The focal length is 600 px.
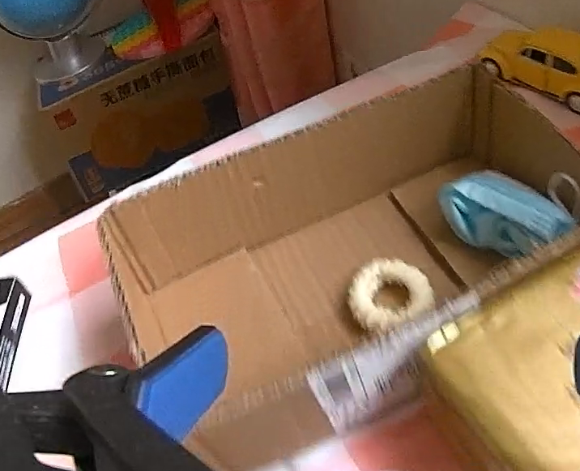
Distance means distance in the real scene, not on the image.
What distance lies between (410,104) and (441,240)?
7.8 centimetres

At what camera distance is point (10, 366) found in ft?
1.112

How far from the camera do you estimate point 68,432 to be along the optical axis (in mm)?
89

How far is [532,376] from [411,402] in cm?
7.9

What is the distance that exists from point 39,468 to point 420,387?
0.687ft

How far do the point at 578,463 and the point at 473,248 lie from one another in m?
0.159

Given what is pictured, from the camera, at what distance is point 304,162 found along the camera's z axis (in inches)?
12.91

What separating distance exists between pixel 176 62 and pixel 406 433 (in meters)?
0.832

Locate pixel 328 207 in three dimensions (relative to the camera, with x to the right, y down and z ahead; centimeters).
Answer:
(2.2, -1.6, 35.1)

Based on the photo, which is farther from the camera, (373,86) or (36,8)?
(36,8)

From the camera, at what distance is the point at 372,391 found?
0.248 metres

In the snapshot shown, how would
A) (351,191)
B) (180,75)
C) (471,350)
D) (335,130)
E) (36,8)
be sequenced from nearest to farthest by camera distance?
(471,350), (335,130), (351,191), (36,8), (180,75)

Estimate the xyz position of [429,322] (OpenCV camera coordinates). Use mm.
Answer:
(53, 34, 228)

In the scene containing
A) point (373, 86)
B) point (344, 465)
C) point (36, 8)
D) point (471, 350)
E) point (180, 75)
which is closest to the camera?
point (471, 350)

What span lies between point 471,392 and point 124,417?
15.4 centimetres

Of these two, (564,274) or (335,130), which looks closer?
(564,274)

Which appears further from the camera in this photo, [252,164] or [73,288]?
[73,288]

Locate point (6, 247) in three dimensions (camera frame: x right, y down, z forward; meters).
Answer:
(-0.654, 0.037, 1.280)

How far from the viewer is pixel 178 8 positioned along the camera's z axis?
104.0cm

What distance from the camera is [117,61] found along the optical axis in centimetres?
97.1

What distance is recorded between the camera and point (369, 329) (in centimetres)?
29.8

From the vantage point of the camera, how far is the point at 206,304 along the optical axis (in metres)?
0.331

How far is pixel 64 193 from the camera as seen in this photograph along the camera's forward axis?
50.56 inches
